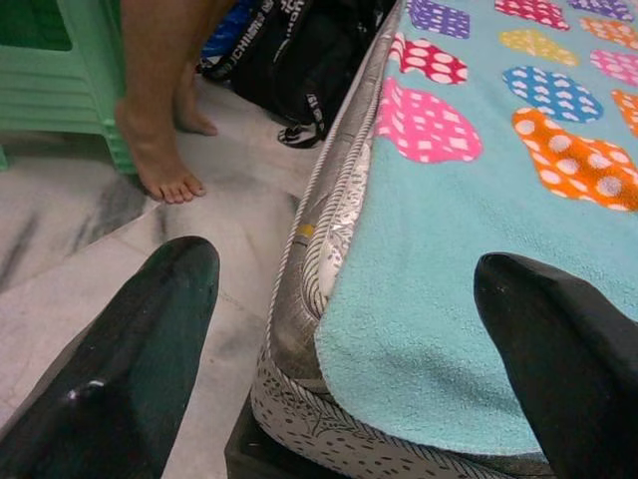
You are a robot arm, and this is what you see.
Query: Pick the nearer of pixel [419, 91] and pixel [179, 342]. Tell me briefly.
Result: The nearer one is pixel [179, 342].
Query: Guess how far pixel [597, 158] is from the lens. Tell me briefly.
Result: It's roughly 15.2 in from the lens.
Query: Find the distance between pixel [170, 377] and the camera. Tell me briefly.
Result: I'd estimate 2.8 in.
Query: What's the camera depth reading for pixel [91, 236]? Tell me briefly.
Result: About 31.2 in from the camera.
